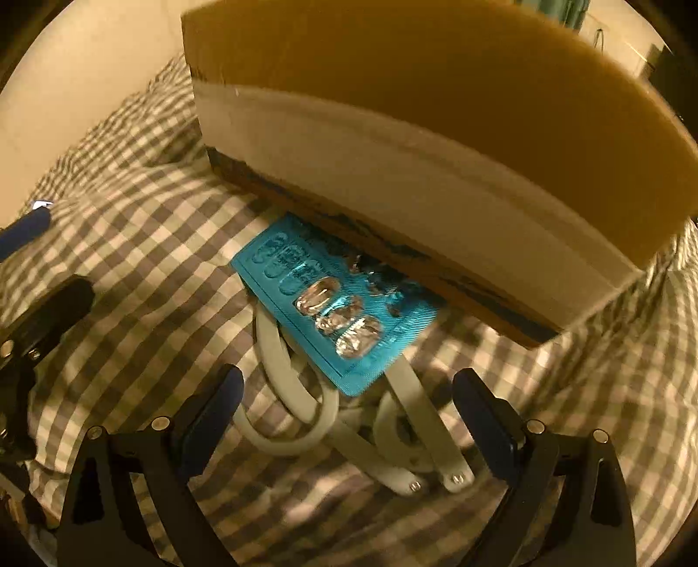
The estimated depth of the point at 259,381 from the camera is 12.0 cm.
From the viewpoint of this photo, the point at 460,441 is 10.5 cm away.
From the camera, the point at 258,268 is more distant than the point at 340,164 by 4.5 cm.
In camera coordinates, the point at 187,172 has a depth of 13.9 cm.
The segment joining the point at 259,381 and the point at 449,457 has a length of 9.5 cm.
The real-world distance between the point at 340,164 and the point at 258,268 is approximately 6.9 cm.
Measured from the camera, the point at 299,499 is 9.8 cm away.
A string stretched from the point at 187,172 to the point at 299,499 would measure 19.8 cm.
